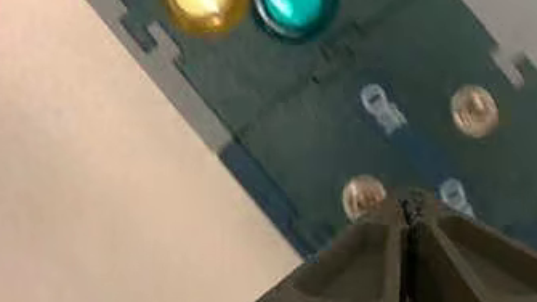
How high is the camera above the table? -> The lens's height over the table is 13.7 inches.
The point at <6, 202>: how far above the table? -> Measured up from the table, the point at <6, 202> is at 0.0 inches.
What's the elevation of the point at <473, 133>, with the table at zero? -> Relative to the table, the height of the point at <473, 133> is 3.4 inches.
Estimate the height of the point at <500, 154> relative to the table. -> Measured up from the table, the point at <500, 154> is at 3.4 inches.
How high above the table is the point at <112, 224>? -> Relative to the table, the height of the point at <112, 224> is 0.0 inches.
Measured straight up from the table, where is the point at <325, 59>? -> Relative to the table, the height of the point at <325, 59> is 3.4 inches.
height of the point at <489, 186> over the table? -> The point at <489, 186> is 3.4 inches above the table.
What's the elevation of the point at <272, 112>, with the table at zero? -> The point at <272, 112> is 3.4 inches above the table.
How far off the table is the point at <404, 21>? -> The point at <404, 21> is 3.4 inches above the table.
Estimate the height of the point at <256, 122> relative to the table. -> The point at <256, 122> is 3.4 inches above the table.
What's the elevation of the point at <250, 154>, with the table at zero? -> The point at <250, 154> is 3.4 inches above the table.
